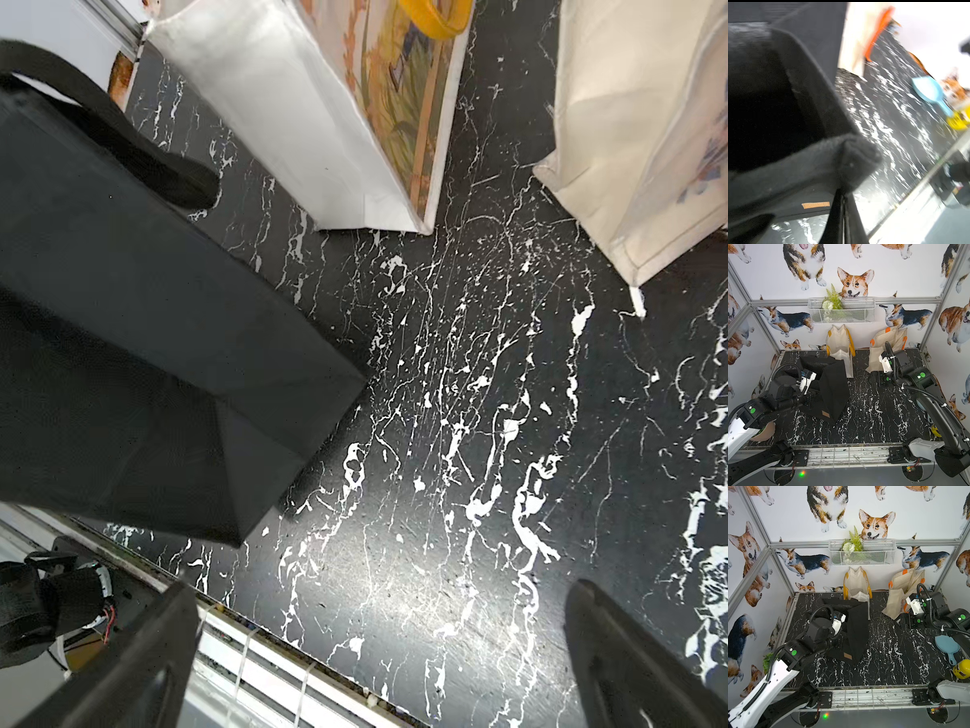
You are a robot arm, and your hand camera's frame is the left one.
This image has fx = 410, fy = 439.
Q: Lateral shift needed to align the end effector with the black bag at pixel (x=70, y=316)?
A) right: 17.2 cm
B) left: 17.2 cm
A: B
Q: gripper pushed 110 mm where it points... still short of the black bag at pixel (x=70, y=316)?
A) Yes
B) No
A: A
